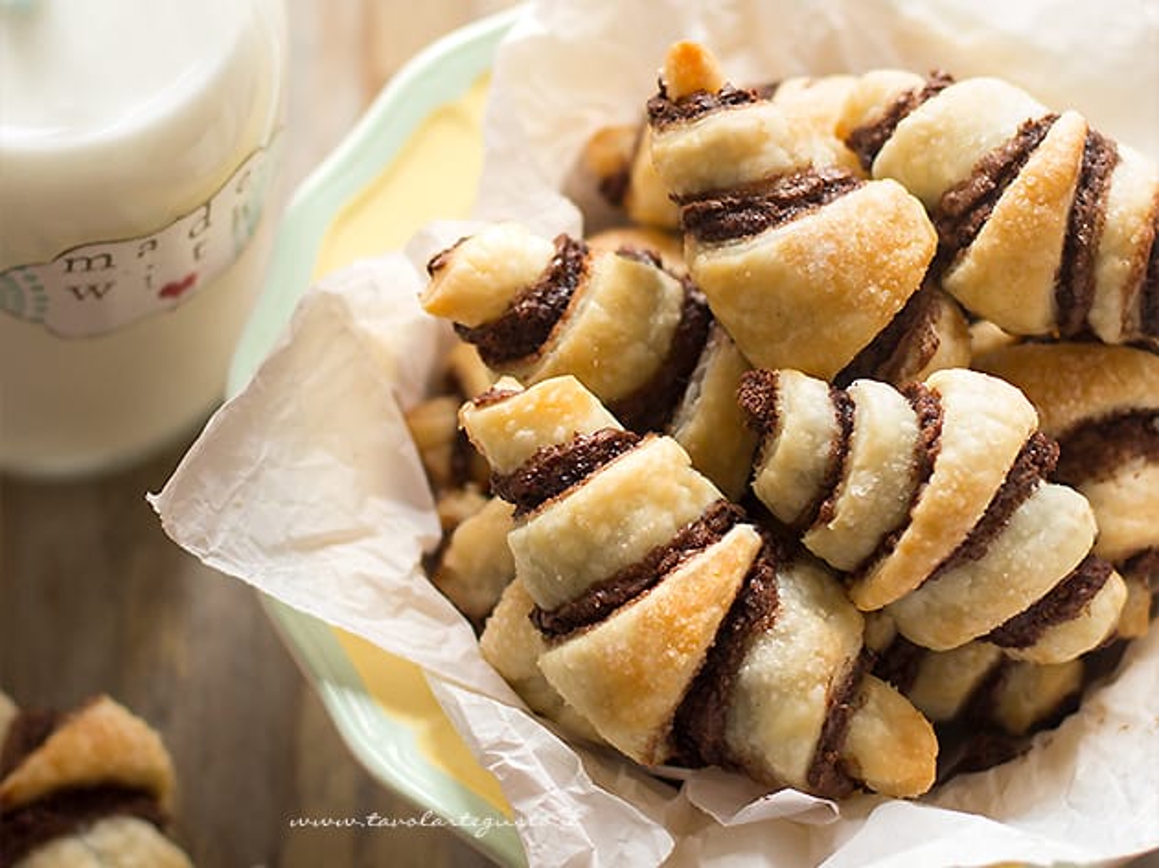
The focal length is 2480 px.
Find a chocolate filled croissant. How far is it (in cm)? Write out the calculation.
Location: (683, 609)
Endpoints: (466, 407), (918, 793)
Size in pixels = sqrt((918 - 466)**2 + (793 - 407)**2) = 594 px
Actual size ~ 7.5 cm
Depth = focal length * actual size / size in pixels = 2480 * 7.5 / 594 = 31.3 cm
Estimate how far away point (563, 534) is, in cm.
31.1
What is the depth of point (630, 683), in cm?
30.8
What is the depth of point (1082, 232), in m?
0.33
